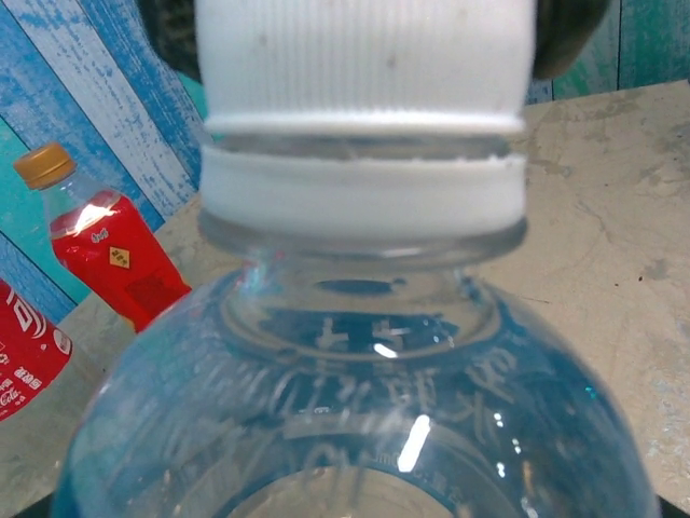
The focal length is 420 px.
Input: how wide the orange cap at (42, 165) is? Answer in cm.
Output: 2.9 cm.
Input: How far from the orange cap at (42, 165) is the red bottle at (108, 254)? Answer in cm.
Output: 6.4 cm.
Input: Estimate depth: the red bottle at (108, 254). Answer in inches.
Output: 10.8 in.
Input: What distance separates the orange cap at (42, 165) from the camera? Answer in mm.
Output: 254 mm.
